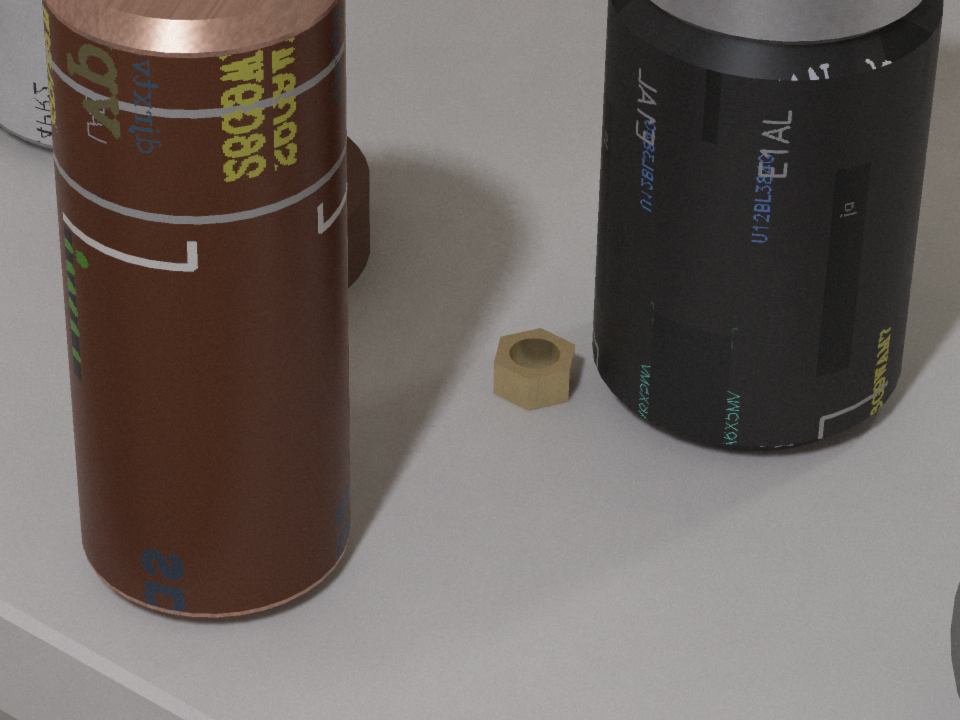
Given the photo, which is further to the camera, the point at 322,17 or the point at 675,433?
the point at 675,433

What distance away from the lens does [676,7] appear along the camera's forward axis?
0.62 m

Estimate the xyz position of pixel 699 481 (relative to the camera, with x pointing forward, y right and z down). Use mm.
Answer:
(665, 45, 25)

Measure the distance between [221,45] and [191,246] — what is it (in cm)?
4.1

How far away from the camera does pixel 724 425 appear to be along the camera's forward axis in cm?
66.3

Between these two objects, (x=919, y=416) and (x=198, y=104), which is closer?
(x=198, y=104)

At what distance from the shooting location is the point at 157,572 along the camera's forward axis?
0.62m

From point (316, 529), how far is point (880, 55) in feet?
0.46

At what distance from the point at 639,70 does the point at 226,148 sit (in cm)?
10.3

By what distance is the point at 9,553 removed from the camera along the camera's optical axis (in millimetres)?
643

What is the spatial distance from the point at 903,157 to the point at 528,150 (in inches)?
5.74

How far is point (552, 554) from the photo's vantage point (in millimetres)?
646

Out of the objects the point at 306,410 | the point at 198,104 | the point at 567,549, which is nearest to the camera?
the point at 198,104

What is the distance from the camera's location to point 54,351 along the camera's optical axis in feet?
2.29

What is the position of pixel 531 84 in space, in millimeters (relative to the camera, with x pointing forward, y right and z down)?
(787, 12, -67)

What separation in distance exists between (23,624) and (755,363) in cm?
15.4

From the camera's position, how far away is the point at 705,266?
0.64 meters

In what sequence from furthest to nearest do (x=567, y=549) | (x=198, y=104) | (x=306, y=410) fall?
(x=567, y=549)
(x=306, y=410)
(x=198, y=104)

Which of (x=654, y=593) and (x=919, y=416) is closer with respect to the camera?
(x=654, y=593)

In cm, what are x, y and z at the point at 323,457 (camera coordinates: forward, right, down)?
(61.5, -3.0, 1.8)

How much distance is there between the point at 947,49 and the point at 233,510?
27.5 centimetres

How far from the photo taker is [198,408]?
59.3 centimetres

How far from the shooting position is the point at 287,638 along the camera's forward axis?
2.049 ft
